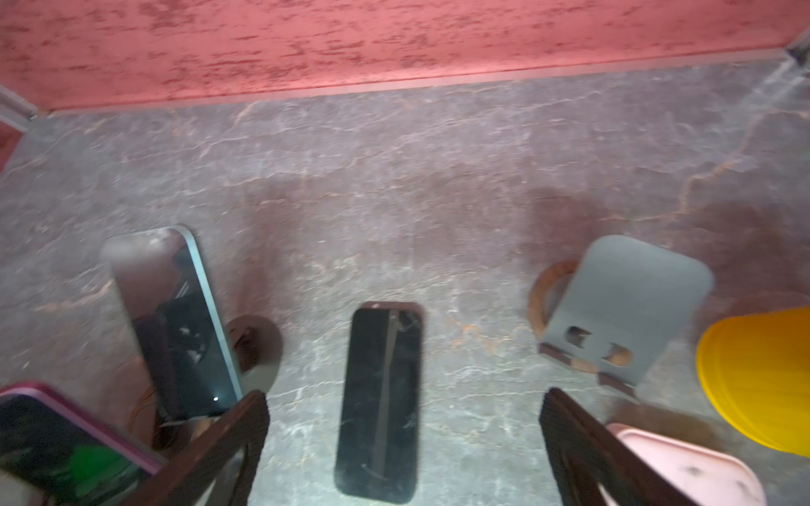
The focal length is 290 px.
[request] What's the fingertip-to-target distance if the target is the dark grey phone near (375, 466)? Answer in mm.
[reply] 195 mm
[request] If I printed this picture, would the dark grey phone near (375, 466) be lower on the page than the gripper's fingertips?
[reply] yes
